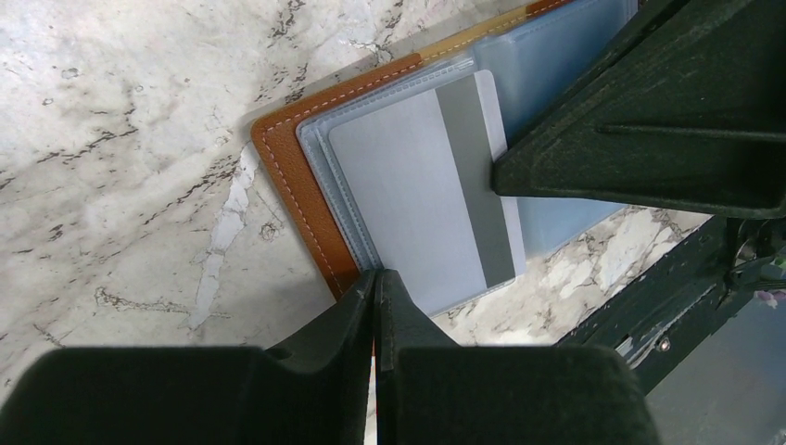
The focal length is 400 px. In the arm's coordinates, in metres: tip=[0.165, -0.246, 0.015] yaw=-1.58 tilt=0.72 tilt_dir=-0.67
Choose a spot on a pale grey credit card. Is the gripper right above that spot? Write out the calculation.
Pale grey credit card: pixel (416, 150)
Going straight down, the gripper lands at: (368, 270)
Gap right in the picture ~ 0.011 m
Gap up in the picture ~ 0.047 m
Picture right, in the arm's axes = (cos(yaw), sin(yaw)) = (cos(-1.58), sin(-1.58)) = (-0.009, -1.000)
Picture up, in the arm's axes = (-sin(yaw), cos(yaw)) = (1.000, -0.009)
Move = gap right * picture right + gap up * picture up = 0.011 * (-0.009, -1.000) + 0.047 * (1.000, -0.009) = (0.047, -0.011) m
Target = tip + move = (0.165, -0.246) + (0.047, -0.011) = (0.212, -0.257) m
Length of the move = sqrt(0.047**2 + (-0.011)**2) = 0.048 m
Lined up (within 0.02 m)? 0.048 >= 0.02, so no
